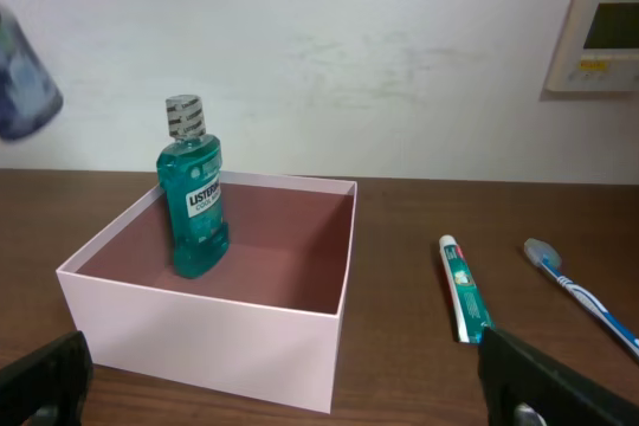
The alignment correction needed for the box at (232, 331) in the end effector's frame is 27mm left and 97mm down.
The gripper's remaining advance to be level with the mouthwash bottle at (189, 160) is 254mm.
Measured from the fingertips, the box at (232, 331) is 154mm away.
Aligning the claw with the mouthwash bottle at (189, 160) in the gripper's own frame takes 76mm left and 28mm down.
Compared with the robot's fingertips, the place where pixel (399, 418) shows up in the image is lower.
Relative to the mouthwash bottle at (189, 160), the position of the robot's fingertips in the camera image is lower.
